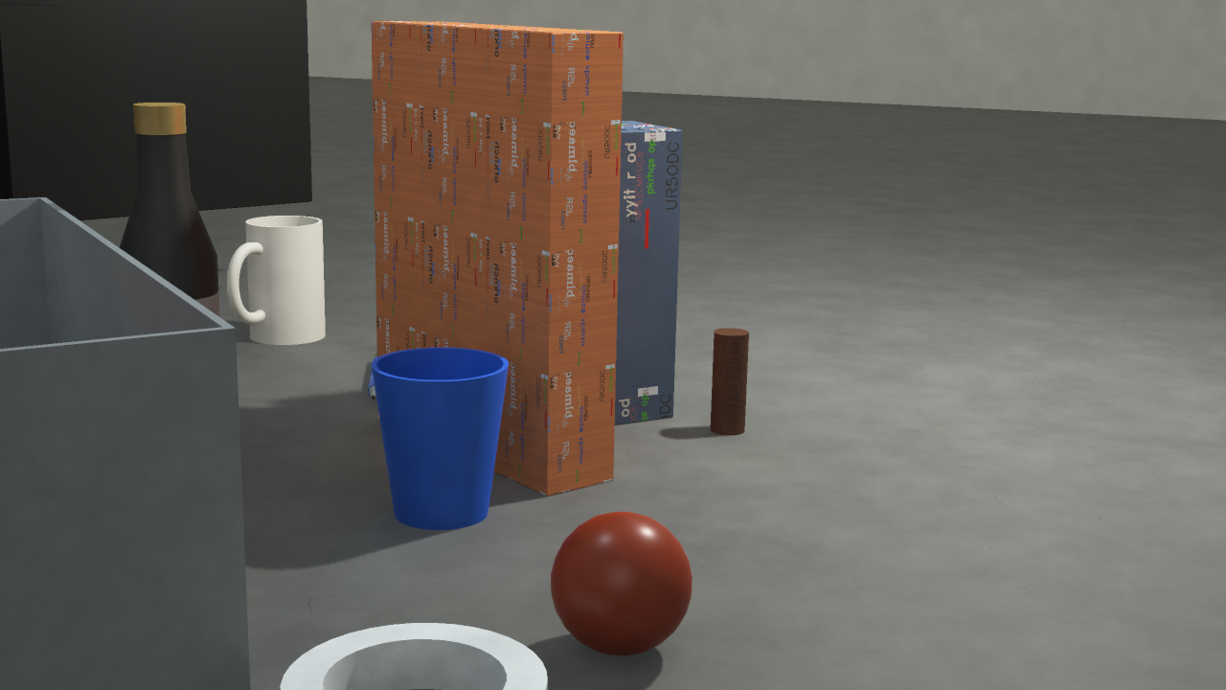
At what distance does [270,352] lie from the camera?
48.59 inches

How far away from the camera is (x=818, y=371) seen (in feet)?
3.97

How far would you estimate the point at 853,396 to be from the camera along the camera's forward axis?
3.736ft

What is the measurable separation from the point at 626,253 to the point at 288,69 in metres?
0.57

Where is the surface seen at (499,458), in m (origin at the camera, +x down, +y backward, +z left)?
(0.073, -0.935, 0.073)

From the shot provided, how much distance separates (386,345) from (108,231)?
91.1 cm

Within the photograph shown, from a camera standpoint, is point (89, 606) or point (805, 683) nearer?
point (89, 606)

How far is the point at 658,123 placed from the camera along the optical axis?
133.88 inches

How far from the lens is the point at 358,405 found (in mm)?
1084

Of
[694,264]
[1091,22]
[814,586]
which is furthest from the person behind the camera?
[1091,22]

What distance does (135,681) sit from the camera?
59.5 cm

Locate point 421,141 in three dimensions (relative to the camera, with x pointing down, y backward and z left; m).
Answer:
(-0.133, -0.955, 0.125)

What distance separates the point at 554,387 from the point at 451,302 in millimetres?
112

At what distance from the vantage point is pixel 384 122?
0.99 metres

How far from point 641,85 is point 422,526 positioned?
3.66m

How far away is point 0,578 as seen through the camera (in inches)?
21.98

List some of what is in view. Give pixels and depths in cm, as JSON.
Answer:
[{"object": "cup", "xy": [440, 432], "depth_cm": 81.9}, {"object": "box", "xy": [506, 224], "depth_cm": 89.4}]

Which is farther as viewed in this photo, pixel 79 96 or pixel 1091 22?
pixel 1091 22
